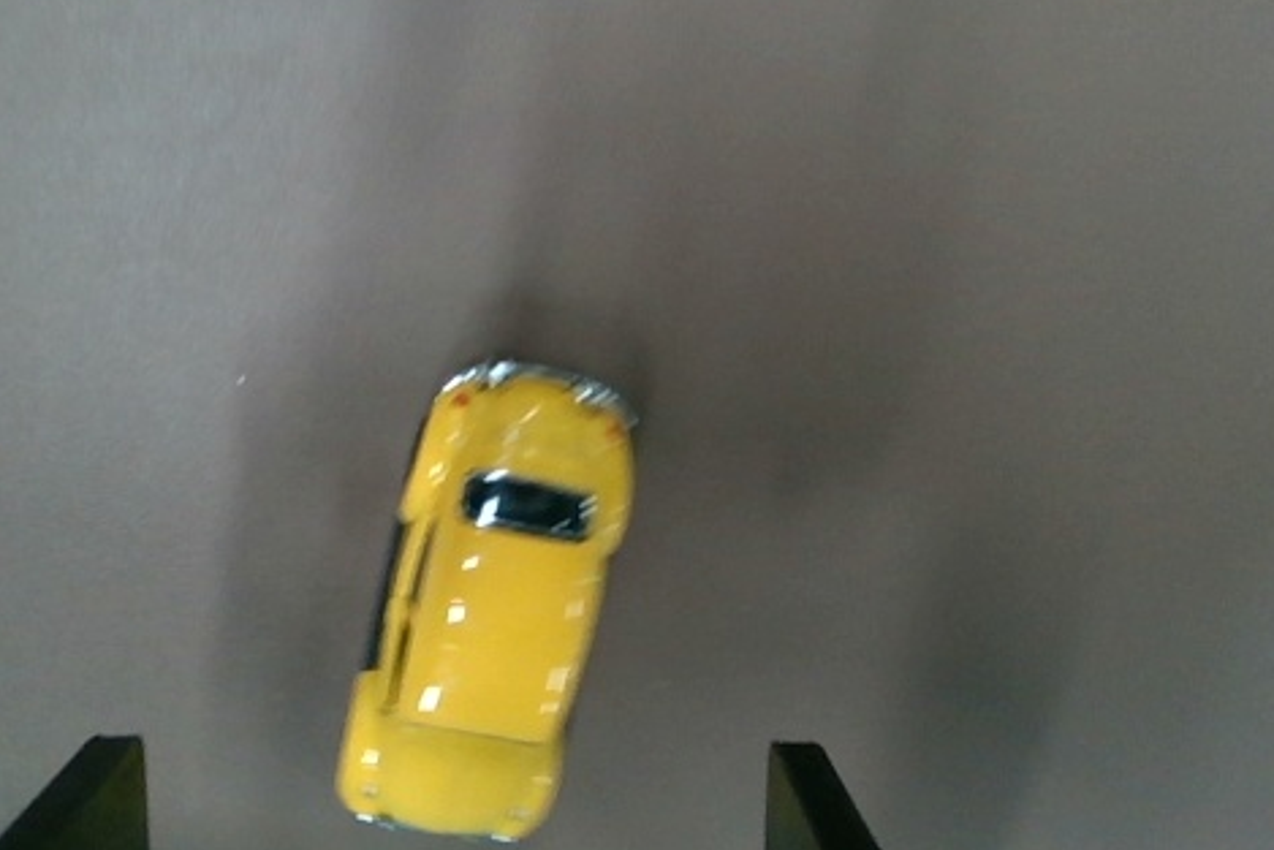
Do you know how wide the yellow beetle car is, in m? roughly 0.042 m
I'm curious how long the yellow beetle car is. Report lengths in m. roughly 0.095 m
